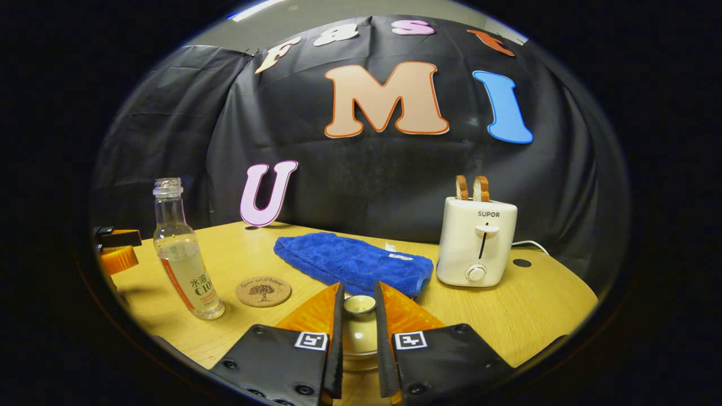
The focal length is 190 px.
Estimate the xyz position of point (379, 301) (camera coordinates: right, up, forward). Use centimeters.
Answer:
(1.2, -7.3, 10.8)

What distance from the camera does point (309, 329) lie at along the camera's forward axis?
2.87 inches

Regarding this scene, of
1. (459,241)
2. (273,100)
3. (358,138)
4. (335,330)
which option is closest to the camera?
(335,330)

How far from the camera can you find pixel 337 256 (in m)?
0.353

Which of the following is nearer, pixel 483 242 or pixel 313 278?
pixel 483 242

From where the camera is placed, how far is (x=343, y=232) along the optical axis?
25.40 inches

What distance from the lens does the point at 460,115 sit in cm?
41.3

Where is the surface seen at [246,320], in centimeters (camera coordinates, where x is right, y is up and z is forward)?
(-15.1, -16.8, 15.7)

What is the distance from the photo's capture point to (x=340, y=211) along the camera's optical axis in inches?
24.50

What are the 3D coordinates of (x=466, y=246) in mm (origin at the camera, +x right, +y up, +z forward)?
(173, -73, 257)

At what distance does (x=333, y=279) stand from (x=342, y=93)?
610 mm

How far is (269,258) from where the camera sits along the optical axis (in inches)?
14.91

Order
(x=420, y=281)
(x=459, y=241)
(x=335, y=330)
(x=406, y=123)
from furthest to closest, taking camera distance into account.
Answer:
(x=406, y=123) > (x=459, y=241) > (x=420, y=281) > (x=335, y=330)

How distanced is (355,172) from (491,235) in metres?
0.438

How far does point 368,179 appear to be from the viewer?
0.558 m

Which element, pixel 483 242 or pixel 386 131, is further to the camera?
pixel 386 131

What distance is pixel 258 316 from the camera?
173mm

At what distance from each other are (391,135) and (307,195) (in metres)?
0.376

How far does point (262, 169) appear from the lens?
2.132 ft

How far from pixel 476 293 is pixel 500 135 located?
47.6cm

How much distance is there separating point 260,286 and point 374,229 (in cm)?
42.0

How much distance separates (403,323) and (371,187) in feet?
1.657
